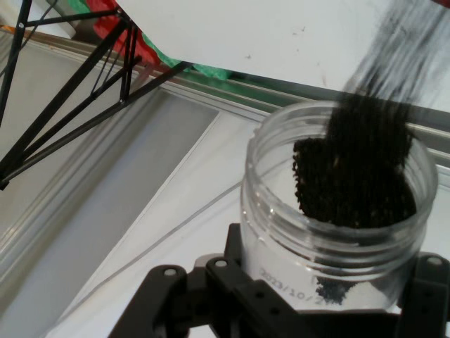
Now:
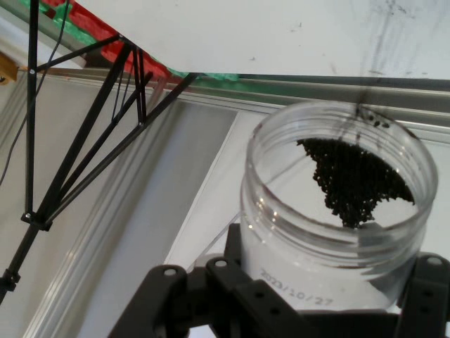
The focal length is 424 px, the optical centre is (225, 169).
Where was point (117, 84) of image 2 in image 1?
[102, 62]
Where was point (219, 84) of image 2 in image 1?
[206, 81]
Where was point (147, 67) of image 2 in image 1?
[137, 50]
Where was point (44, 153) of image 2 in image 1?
[10, 116]
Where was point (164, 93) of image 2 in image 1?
[150, 78]
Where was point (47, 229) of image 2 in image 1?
[2, 189]
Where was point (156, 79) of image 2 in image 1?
[144, 64]
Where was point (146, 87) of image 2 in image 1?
[133, 69]
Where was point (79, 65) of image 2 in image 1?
[67, 34]
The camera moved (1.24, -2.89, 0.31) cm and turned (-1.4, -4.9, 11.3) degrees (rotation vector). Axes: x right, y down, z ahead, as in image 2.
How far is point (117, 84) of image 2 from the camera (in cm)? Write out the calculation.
Match in image 1: (102, 62)
Lens distortion: small
Corrected for the turn = (102, 62) rotated by (1.4, 4.9, -11.3) degrees = (121, 76)
Disparity in y = 76 − 84 = -8 px, too small to triangulate
Estimated depth ≈ 144.7 cm
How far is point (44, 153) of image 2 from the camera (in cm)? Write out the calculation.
Match in image 1: (10, 116)
Lens distortion: small
Corrected for the turn = (10, 116) rotated by (1.4, 4.9, -11.3) degrees = (46, 146)
Disparity in y = 146 − 153 = -7 px, too small to triangulate
Estimated depth ≈ 185.2 cm
